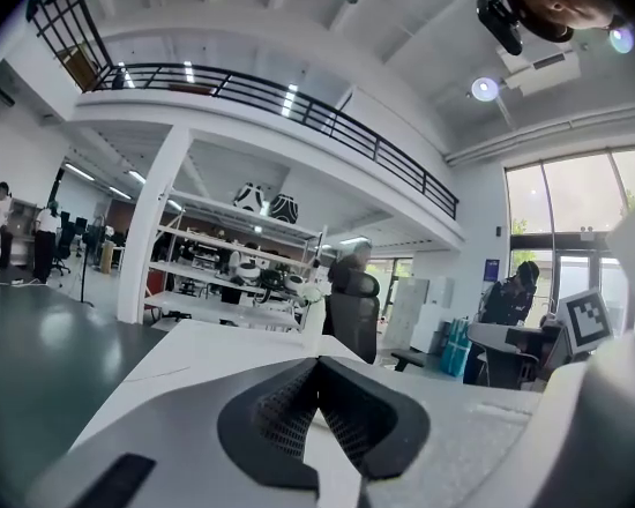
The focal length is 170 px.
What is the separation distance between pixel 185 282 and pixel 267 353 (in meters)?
3.02

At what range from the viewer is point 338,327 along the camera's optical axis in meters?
0.97

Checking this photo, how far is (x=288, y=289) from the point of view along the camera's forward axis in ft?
6.66

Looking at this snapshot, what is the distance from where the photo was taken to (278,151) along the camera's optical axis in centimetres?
189.9

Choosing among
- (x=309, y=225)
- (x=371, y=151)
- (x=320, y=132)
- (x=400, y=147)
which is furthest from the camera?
(x=309, y=225)

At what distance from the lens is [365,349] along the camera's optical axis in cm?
105.6

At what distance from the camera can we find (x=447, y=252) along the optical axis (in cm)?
353.3

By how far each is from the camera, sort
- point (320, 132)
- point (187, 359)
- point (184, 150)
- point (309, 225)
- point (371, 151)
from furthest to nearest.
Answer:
1. point (309, 225)
2. point (371, 151)
3. point (320, 132)
4. point (184, 150)
5. point (187, 359)

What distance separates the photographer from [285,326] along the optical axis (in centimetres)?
204.0

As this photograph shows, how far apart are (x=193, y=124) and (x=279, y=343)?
2457mm

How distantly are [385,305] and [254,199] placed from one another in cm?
451.8

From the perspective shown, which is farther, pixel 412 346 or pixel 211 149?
pixel 412 346

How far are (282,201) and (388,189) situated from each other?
156.7 centimetres

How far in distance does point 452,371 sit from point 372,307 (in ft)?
7.27

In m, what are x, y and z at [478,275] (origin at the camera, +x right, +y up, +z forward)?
(3.233, -0.367, 2.755)

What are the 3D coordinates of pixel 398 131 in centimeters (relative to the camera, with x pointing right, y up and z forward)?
(170.7, 263.9, 314.1)

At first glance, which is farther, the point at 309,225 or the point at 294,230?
the point at 309,225

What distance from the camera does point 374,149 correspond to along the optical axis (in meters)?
2.66

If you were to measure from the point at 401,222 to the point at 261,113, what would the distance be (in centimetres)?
312.4

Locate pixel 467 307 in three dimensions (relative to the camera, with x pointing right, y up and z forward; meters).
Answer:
(3.020, -1.027, 2.779)

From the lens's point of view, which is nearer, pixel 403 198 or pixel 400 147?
pixel 403 198

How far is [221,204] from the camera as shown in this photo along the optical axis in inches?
69.71

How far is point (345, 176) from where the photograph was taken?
2203 millimetres
